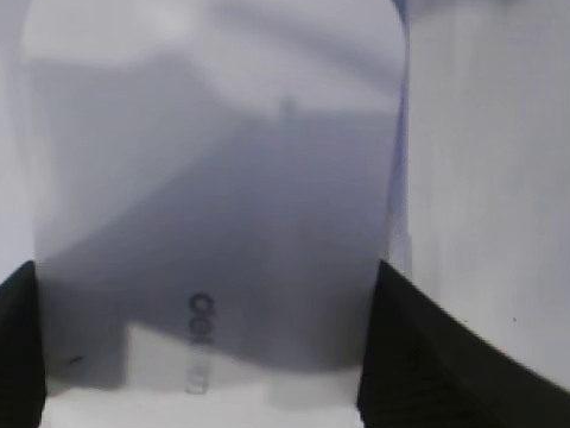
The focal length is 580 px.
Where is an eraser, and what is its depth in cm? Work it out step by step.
Position in the image: (209, 146)
Edge pixels: (35, 215), (386, 215)
Size in pixels = 386 - 35 = 351 px
Actual size ~ 6.0 cm
Distance from the camera = focal length * actual size / size in pixels = 580 * 6.0 / 351 = 9.9 cm
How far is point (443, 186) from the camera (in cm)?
22.0
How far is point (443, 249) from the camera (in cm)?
22.3
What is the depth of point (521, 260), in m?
0.22
